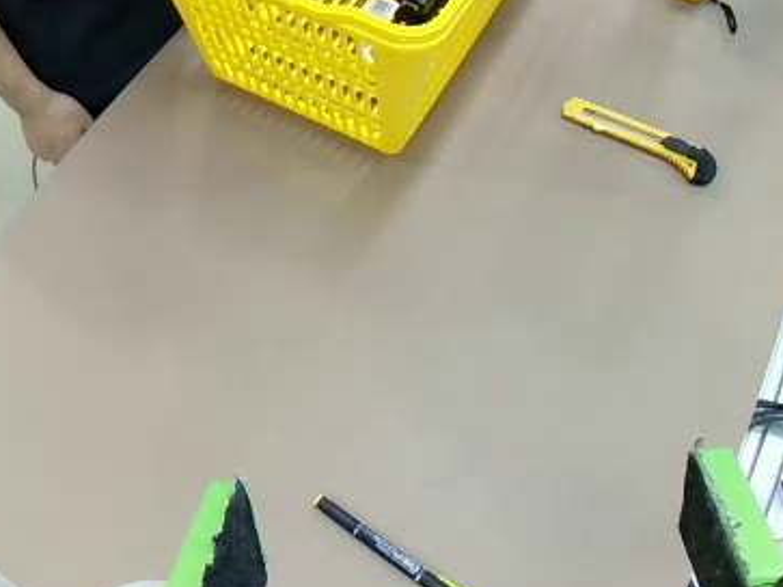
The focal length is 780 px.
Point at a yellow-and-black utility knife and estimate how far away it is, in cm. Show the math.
Location: (674, 149)
Opposite edges: (567, 99), (715, 174)
Apparent size = √((715 - 567)² + (174 - 99)²) = 166 px
True size ≈ 14.6 cm
Distance from the camera = focal length · true size / apparent size = 780 · 14.6 / 166 = 68.6 cm
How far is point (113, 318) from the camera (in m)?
0.560
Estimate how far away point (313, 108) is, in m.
0.616
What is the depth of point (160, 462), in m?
0.514
